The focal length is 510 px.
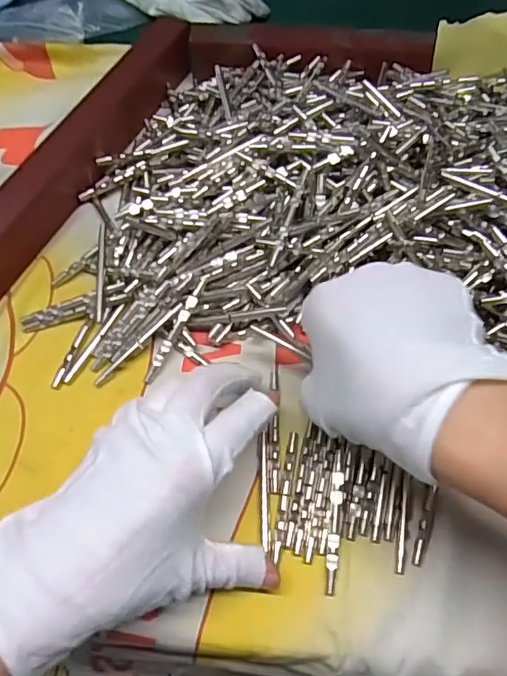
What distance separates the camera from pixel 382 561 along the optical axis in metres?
0.257

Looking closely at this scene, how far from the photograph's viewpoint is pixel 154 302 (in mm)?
310

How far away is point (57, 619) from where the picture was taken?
189mm

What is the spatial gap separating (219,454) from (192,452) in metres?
0.013

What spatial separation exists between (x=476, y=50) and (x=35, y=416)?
0.391 m

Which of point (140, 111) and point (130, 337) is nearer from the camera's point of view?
point (130, 337)

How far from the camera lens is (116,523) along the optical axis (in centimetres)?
20.6

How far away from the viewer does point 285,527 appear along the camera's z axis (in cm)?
26.2

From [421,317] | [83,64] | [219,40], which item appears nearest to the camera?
[421,317]

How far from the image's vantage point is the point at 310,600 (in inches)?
9.80

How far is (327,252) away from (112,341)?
0.138 metres

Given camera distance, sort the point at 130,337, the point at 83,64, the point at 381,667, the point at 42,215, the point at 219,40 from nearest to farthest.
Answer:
the point at 381,667 < the point at 130,337 < the point at 42,215 < the point at 219,40 < the point at 83,64

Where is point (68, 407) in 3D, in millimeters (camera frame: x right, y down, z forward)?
(-108, 41, 300)

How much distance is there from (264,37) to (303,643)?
0.399 m

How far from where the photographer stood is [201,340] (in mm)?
315

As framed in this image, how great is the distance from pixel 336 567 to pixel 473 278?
0.568 ft

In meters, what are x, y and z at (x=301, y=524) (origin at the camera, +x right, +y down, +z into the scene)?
(0.025, 0.096, 0.264)

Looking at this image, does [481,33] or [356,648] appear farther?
[481,33]

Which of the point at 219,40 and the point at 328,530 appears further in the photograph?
the point at 219,40

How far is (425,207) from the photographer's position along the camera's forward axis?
29.3 centimetres

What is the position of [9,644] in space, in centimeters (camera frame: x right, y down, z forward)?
(-8.7, 11.0, 18.4)

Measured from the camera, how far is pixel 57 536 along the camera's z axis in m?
0.206

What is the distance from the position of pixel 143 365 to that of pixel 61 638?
0.152 meters
